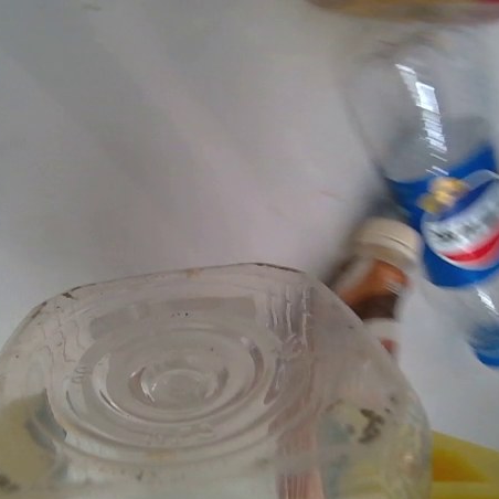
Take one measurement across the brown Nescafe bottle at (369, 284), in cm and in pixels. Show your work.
Actual span ≈ 3.6 cm
Edges: (335, 277), (404, 291)
Apparent span = √((404 - 335)² + (291 - 277)²) = 70 px
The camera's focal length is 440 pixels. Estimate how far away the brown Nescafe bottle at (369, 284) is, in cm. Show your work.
Depth = focal length · actual span / apparent span = 440 · 3.6 / 70 = 22.6 cm
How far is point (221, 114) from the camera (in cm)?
20.5
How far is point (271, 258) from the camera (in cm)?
23.1
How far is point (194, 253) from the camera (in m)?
0.210
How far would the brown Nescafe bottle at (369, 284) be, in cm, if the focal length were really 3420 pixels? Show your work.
Depth = focal length · actual span / apparent span = 3420 · 3.6 / 70 = 175.9 cm
